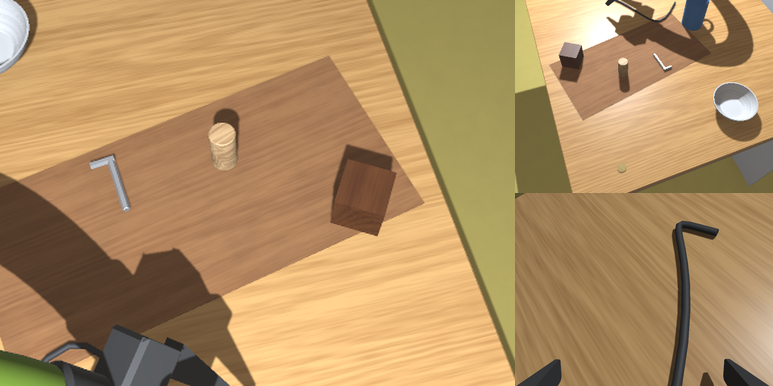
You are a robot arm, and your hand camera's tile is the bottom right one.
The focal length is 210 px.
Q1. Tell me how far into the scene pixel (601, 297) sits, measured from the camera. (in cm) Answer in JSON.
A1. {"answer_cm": 18.2}

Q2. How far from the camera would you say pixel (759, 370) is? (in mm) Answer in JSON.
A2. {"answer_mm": 135}

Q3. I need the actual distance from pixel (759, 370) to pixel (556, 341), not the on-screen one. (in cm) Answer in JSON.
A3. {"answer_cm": 14.7}

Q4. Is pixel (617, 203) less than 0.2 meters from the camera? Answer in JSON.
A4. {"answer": false}

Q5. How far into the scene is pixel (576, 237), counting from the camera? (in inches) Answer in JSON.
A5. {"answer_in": 8.8}

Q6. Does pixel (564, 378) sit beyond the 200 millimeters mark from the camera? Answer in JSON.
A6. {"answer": false}

